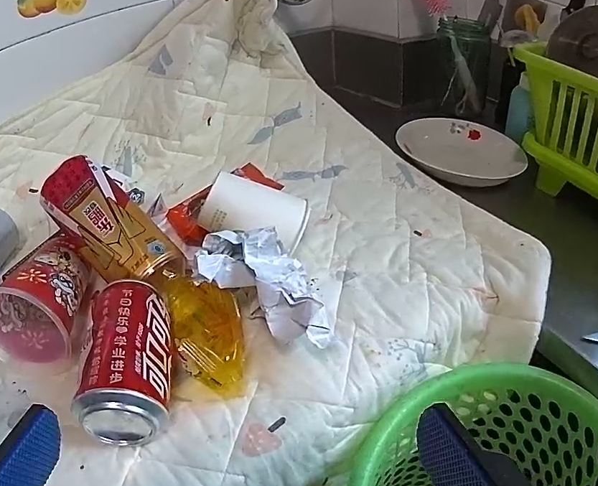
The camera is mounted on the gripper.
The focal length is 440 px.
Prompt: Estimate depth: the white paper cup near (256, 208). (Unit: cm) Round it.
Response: Looks like 37 cm.

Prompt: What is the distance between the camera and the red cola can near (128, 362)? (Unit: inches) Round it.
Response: Somewhere near 10 in.

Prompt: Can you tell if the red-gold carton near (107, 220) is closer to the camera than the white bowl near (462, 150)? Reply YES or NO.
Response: YES

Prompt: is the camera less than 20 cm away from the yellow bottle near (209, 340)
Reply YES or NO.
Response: NO

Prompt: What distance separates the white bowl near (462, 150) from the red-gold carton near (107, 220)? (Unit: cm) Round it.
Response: That's roughly 48 cm.

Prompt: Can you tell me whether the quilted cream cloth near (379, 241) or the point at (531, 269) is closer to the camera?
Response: The point at (531, 269).

